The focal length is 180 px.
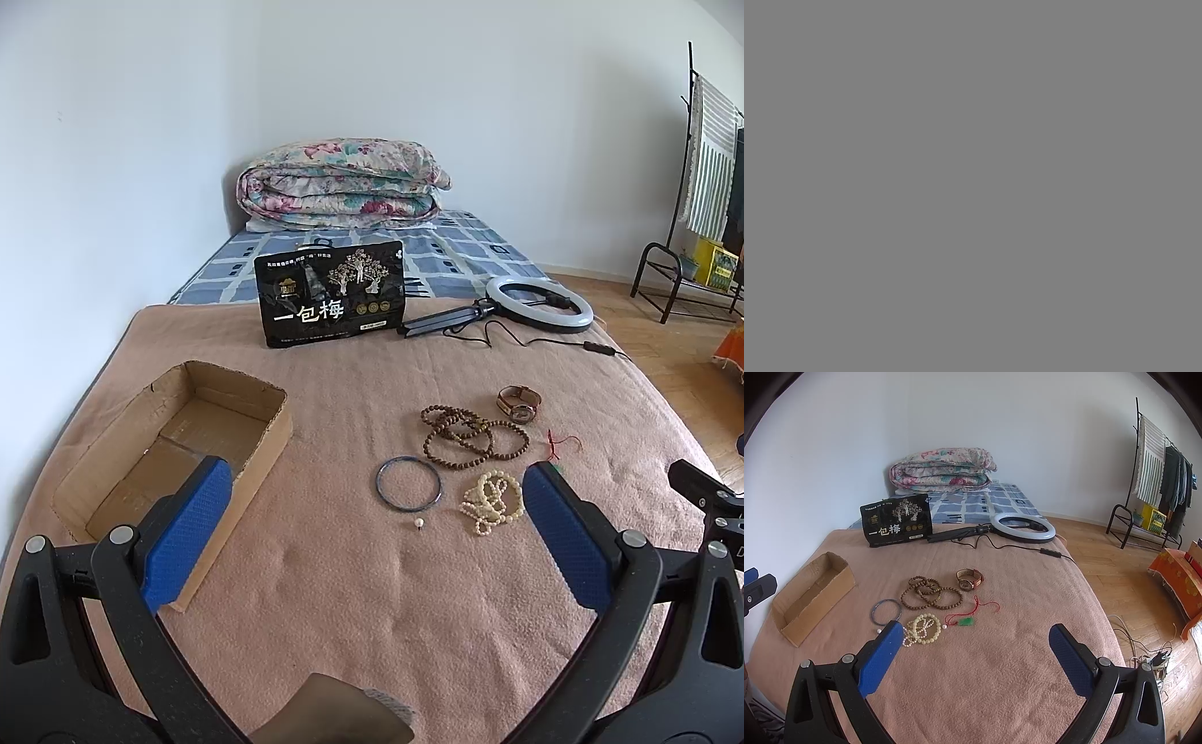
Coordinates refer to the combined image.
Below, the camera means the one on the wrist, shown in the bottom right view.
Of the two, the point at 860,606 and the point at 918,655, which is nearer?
the point at 918,655

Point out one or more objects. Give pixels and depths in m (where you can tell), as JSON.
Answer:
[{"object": "clothes rack", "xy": [1156, 486]}, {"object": "black snack bag", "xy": [897, 520], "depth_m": 0.516}, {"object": "blue bangle", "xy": [887, 611]}, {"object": "wristwatch", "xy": [969, 580], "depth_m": 0.415}]

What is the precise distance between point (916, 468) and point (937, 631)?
3.712 ft

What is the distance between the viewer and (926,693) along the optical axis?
211 mm

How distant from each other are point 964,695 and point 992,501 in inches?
38.07

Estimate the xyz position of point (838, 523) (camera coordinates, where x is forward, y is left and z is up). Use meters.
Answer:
(0.651, 0.668, 0.233)

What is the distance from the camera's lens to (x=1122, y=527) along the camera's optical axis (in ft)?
5.13

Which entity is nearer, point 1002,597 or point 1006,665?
point 1006,665

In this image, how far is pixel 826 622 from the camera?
11.22 inches

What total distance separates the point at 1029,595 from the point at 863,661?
35.7 cm

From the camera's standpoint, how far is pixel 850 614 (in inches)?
12.27

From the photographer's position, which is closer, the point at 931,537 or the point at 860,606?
the point at 860,606

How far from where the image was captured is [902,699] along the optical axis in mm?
197

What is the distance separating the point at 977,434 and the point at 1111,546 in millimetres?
1607

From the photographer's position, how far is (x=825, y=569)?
40.1cm

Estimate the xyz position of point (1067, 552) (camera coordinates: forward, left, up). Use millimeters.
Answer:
(546, -318, 65)

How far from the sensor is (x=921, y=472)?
1036mm

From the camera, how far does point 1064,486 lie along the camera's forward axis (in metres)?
1.47
